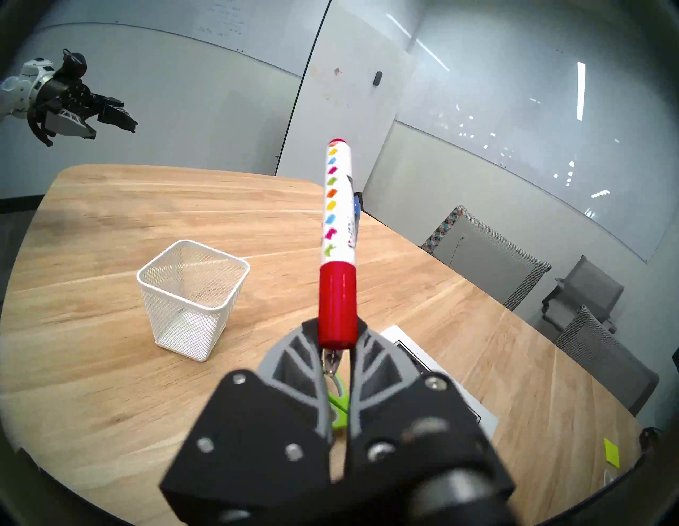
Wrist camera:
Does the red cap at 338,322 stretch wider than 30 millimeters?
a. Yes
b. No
b
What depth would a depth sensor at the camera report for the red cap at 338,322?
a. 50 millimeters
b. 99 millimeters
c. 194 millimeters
b
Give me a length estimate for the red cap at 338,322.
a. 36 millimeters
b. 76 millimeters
a
